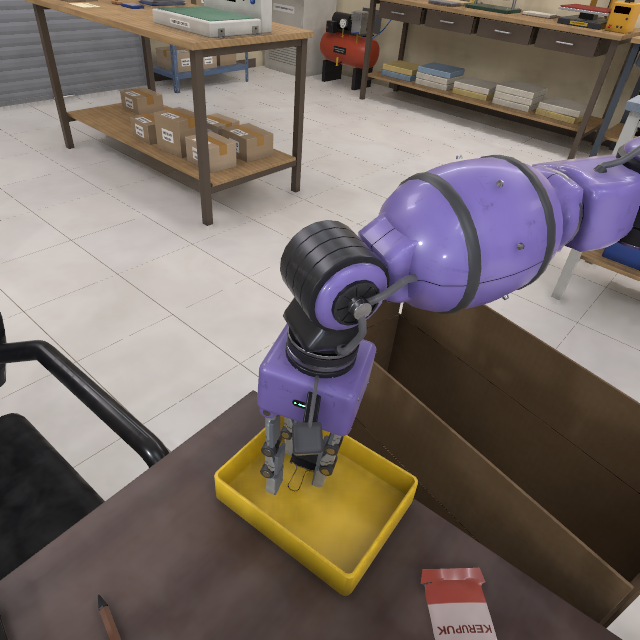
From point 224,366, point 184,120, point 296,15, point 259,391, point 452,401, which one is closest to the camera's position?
point 259,391

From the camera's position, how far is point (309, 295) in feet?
1.196

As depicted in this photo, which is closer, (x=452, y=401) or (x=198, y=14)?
(x=452, y=401)

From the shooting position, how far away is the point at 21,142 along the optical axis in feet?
10.973

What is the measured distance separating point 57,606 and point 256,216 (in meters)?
2.423

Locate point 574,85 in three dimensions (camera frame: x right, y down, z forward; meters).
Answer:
(2.108, -1.942, 4.189)

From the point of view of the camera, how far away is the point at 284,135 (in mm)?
3843

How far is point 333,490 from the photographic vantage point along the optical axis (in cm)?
57.8

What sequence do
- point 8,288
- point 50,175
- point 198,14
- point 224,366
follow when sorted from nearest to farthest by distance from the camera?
point 224,366, point 8,288, point 198,14, point 50,175

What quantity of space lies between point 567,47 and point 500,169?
395.3cm

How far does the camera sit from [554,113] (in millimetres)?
3922

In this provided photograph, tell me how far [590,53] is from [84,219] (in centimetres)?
344.3

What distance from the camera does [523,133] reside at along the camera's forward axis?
4341 mm

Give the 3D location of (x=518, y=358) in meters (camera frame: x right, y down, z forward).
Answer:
(0.319, 0.062, 0.812)

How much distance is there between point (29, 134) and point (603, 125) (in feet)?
13.194

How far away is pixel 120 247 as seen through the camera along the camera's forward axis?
2386mm

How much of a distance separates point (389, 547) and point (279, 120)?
407.7 centimetres

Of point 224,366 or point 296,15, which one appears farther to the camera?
point 296,15

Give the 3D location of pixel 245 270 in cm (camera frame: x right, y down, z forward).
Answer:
(-34.0, -22.6, 230.6)

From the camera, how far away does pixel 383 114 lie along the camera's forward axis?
4.492 m

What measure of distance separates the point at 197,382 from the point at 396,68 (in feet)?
13.148

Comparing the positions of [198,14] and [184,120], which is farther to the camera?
[184,120]

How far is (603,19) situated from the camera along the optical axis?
3.662 metres
